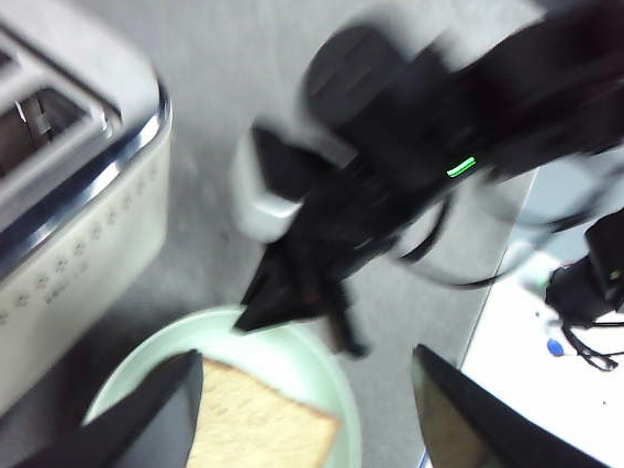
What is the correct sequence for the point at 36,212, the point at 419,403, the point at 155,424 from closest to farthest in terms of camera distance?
the point at 155,424 < the point at 419,403 < the point at 36,212

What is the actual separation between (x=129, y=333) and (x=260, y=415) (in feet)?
0.480

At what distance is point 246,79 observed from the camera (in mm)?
590

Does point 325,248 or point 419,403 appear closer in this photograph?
point 419,403

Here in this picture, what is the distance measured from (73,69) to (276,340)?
0.224 metres

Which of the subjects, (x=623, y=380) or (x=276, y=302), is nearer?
(x=276, y=302)

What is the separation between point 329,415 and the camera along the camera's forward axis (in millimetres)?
354

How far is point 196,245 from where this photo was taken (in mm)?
470

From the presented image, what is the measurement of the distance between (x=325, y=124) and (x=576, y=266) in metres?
0.403

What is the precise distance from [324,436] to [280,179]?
190 mm

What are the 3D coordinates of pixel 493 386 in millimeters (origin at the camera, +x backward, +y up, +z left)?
(-486, -148, -177)

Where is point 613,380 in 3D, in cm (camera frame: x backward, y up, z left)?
(-52.4, -15.4, -31.5)

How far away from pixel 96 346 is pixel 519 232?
0.468m

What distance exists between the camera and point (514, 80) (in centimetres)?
22.4

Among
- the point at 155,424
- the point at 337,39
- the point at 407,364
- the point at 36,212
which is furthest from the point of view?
the point at 407,364

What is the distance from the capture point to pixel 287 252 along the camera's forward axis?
0.956 ft

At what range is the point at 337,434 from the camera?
0.353m

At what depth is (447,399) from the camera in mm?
94

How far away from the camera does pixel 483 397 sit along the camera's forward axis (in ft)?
0.303

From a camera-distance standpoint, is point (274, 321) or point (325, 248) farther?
point (274, 321)

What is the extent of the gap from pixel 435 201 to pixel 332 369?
0.158 m

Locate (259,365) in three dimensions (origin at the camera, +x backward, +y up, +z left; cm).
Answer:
(-37.1, -9.8, 3.9)

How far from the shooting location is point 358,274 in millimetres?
506
